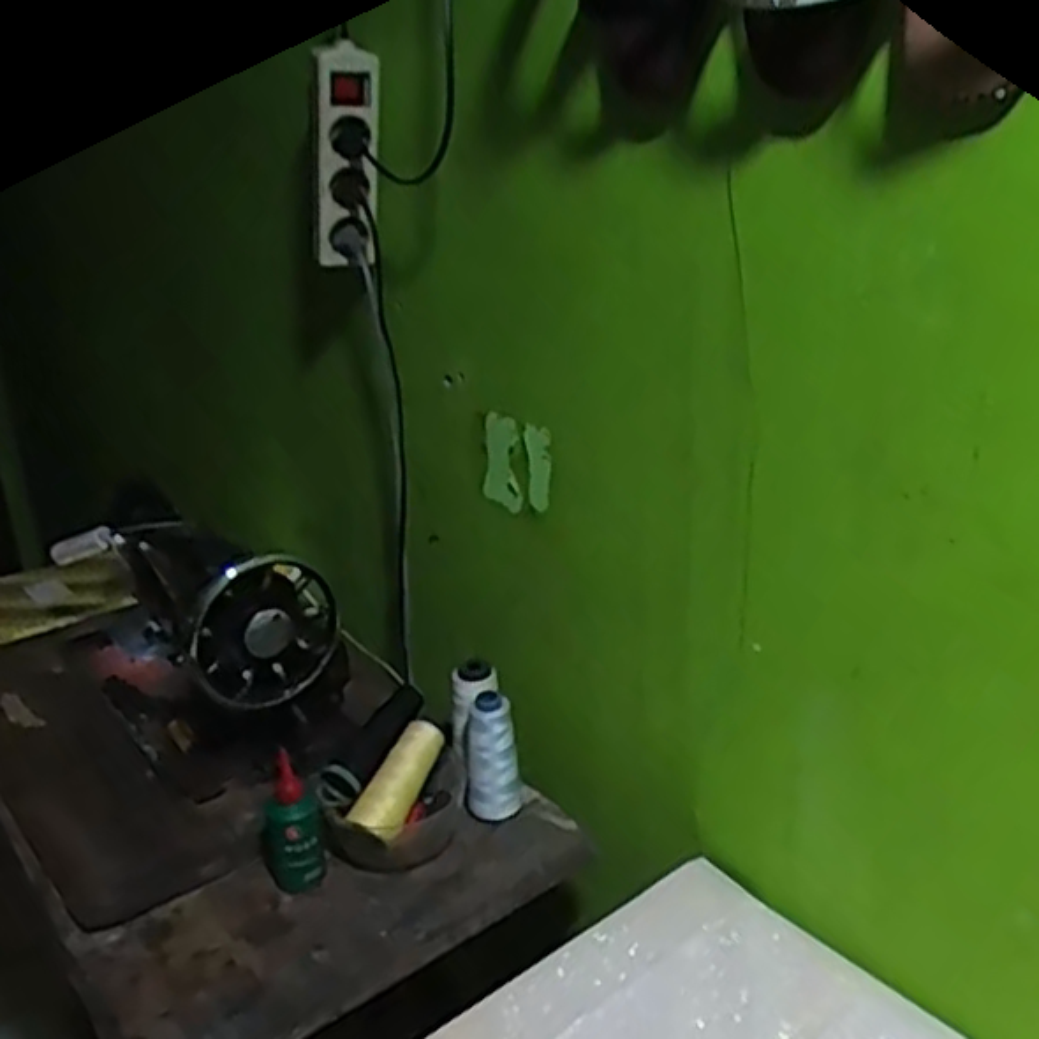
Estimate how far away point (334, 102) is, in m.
0.845
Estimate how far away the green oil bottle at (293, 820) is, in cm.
81.7
